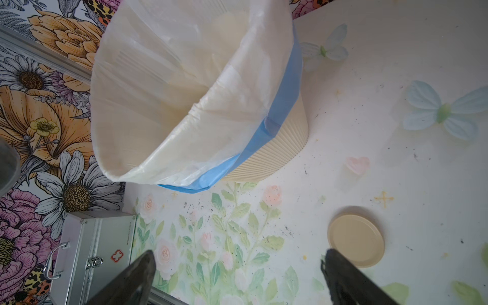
from the fingertips, is the tan disc lid under 67 centimetres away
Yes or no?
yes
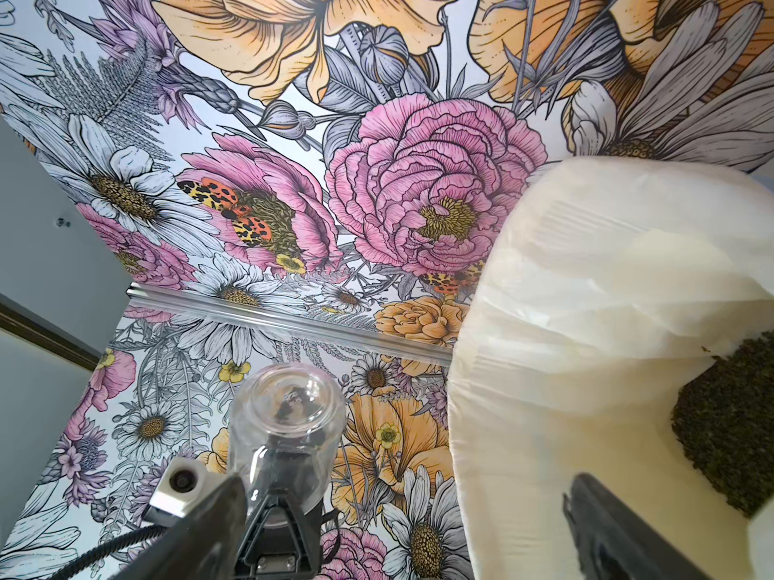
from the fingertips, is the white bag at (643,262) under 20 centimetres away
Yes or no?
no
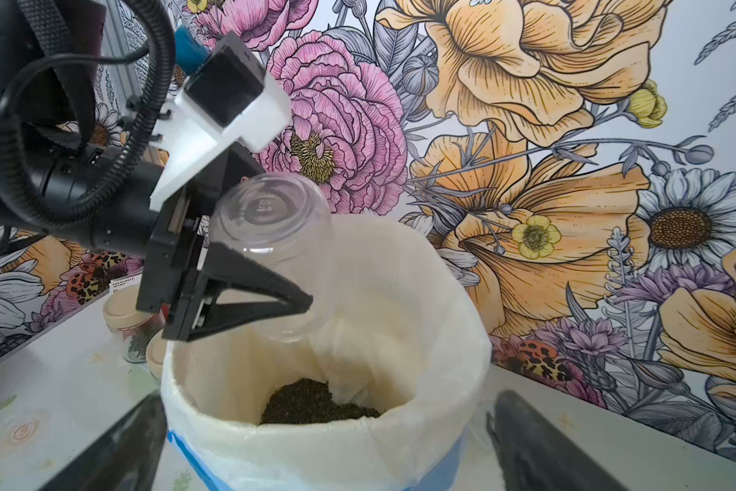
from the fingertips, is the jar at (270,219) under 8 centimetres away
Yes or no?
no
